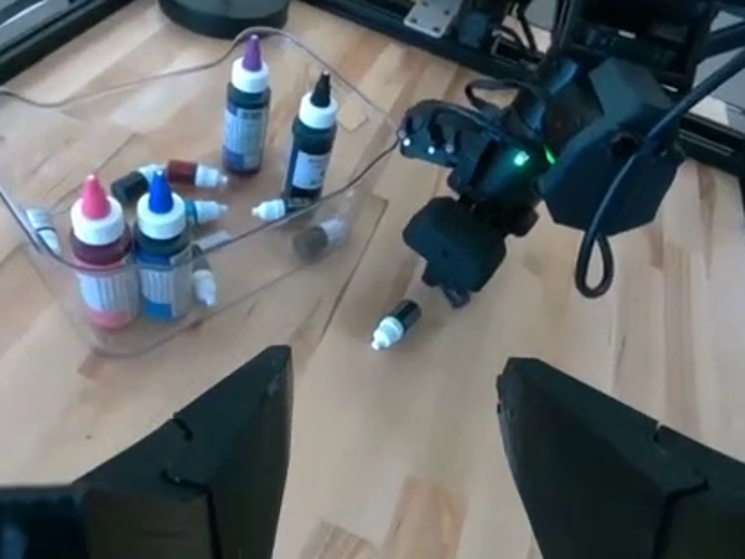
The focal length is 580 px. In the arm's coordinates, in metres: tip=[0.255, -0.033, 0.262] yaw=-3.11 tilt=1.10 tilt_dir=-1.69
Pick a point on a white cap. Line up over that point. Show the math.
White cap: pixel (270, 211)
Spot straight below the gripper: below the image
Error right in the image ~ -0.010 m
Error up in the image ~ 0.302 m
Image right, in the arm's axes = (cos(yaw), sin(yaw)) = (cos(-3.11), sin(-3.11)) = (-1.000, -0.032)
Image up, in the arm's axes = (-sin(yaw), cos(yaw)) = (0.032, -1.000)
Move = error right * image right + error up * image up = -0.010 * (-1.000, -0.032) + 0.302 * (0.032, -1.000) = (0.020, -0.302) m
Goal = tip + move = (0.255, -0.033) + (0.020, -0.302) = (0.275, -0.335) m
Distance to move = sqrt(0.020**2 + (-0.302)**2) = 0.303 m
Lined up before moving (within 0.02 m)? 0.303 >= 0.02, so no
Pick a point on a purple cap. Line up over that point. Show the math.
Purple cap: pixel (250, 62)
Spot straight below the gripper: below the image
Error right in the image ~ -0.048 m
Error up in the image ~ 0.356 m
Image right, in the arm's axes = (cos(yaw), sin(yaw)) = (cos(-3.11), sin(-3.11)) = (-1.000, -0.032)
Image up, in the arm's axes = (-sin(yaw), cos(yaw)) = (0.032, -1.000)
Move = error right * image right + error up * image up = -0.048 * (-1.000, -0.032) + 0.356 * (0.032, -1.000) = (0.059, -0.354) m
Goal = tip + move = (0.255, -0.033) + (0.059, -0.354) = (0.314, -0.387) m
Distance to move = sqrt(0.059**2 + (-0.354)**2) = 0.359 m
Lined up before moving (within 0.02 m)? 0.359 >= 0.02, so no
